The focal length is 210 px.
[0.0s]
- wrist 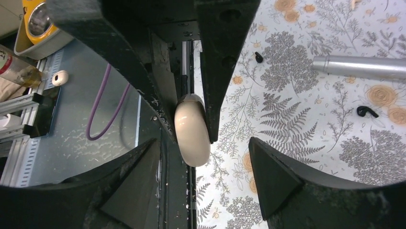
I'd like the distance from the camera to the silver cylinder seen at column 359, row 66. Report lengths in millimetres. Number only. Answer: 342
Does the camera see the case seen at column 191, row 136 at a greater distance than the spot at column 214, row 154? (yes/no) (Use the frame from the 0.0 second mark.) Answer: no
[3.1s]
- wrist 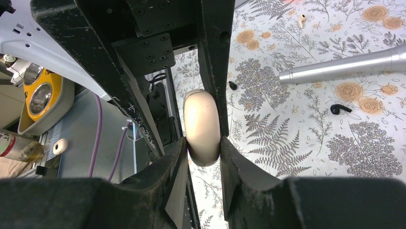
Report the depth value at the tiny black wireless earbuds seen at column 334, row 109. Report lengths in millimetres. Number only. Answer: 351
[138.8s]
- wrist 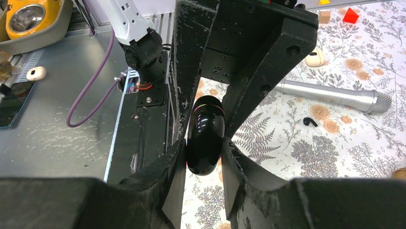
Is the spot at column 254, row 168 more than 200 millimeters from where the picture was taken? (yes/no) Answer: no
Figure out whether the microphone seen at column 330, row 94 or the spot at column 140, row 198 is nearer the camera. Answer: spot at column 140, row 198
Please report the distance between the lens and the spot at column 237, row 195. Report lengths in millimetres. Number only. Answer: 75
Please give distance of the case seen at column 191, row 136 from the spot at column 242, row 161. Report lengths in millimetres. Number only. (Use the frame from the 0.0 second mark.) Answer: 261
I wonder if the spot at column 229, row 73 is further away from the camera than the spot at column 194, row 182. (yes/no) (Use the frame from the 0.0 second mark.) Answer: no
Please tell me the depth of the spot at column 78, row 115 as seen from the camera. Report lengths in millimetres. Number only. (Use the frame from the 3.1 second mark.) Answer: 738
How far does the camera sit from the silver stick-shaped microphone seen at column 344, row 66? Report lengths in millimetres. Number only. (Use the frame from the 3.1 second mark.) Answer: 355
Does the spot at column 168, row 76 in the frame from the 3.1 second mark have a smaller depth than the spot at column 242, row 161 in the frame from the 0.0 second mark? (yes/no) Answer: no
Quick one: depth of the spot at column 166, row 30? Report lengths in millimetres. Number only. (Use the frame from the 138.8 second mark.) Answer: 692
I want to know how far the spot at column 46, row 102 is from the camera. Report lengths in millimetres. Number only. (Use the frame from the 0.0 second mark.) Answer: 641
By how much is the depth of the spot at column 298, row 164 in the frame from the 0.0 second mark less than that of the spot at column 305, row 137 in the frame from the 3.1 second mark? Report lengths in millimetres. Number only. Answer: 272
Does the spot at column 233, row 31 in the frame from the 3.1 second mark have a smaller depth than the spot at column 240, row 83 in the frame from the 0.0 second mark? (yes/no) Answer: no
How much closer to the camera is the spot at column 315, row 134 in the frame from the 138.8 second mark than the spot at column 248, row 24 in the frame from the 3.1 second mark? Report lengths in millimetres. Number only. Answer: 114
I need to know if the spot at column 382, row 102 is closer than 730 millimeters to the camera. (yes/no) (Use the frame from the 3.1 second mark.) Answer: yes
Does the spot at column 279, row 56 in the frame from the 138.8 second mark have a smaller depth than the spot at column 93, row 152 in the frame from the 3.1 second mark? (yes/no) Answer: yes
